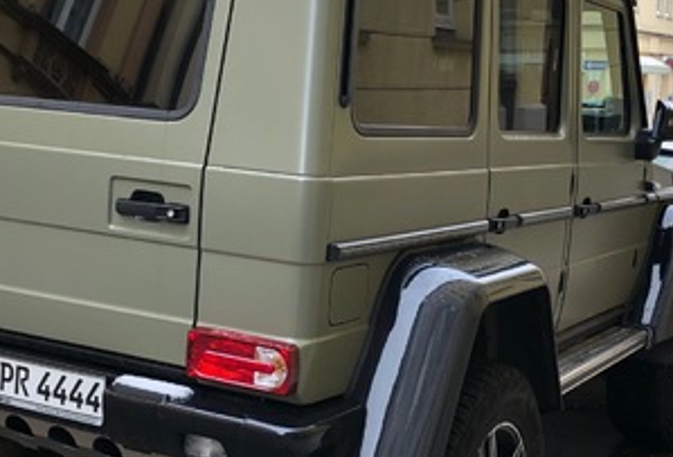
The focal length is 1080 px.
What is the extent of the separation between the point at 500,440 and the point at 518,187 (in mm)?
883

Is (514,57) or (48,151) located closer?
(48,151)

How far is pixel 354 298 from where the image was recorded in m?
2.82

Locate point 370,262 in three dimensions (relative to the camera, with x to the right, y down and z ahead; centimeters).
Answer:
(9, 9, 287)

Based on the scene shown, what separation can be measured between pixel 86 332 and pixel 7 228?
0.40 metres

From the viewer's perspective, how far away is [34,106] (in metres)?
3.06

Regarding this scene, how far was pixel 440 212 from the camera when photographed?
321cm

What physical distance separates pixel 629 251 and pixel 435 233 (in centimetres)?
192

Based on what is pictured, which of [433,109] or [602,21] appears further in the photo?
[602,21]

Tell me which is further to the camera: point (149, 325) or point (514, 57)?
point (514, 57)

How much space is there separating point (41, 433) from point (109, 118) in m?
0.94

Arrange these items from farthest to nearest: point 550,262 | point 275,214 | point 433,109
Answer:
point 550,262, point 433,109, point 275,214

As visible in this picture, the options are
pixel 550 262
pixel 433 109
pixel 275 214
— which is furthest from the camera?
pixel 550 262

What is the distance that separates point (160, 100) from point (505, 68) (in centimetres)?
128

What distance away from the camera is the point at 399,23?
3033 millimetres

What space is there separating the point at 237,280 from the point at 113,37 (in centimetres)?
79

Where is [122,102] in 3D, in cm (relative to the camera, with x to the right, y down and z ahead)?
(-58, -34, 294)

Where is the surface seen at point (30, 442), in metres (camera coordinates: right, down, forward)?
(-0.92, 0.64, 3.24)

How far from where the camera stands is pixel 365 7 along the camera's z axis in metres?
2.87

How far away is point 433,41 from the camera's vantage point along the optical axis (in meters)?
3.20

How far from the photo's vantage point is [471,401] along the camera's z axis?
10.0ft

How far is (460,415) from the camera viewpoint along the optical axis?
119 inches

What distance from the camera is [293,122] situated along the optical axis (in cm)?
268
